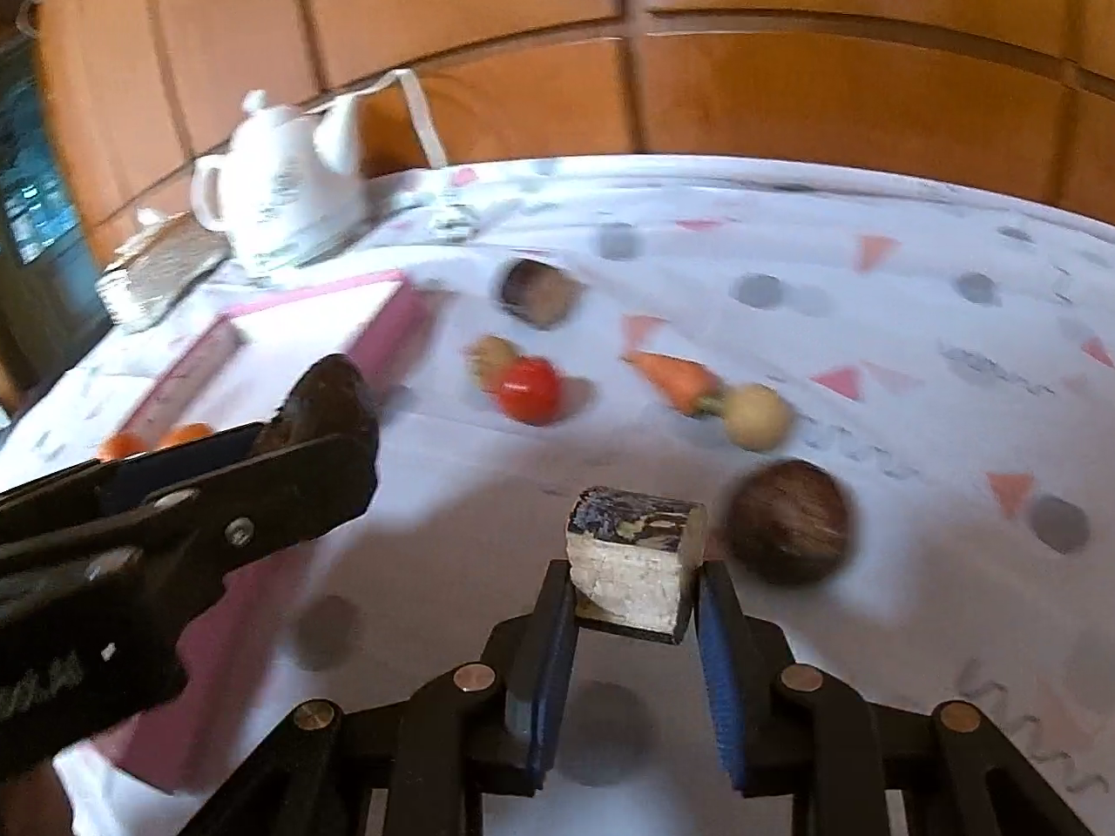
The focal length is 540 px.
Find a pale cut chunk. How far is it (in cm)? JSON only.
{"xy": [635, 552], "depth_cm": 10.5}
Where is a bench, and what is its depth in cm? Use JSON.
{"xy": [1040, 609], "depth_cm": 13.7}
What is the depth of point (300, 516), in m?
0.09
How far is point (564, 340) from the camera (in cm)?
27.4
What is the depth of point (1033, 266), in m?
0.26
